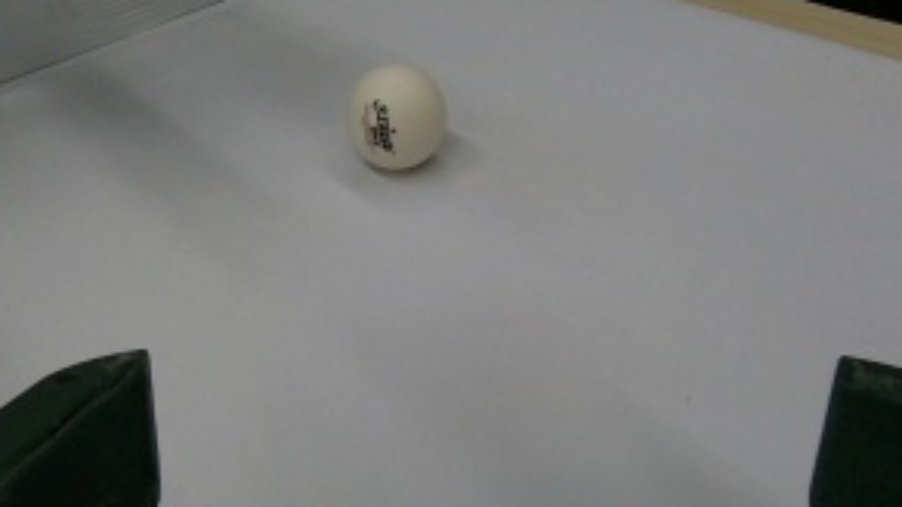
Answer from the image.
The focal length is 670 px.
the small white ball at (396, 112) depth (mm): 251
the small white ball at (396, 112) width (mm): 36
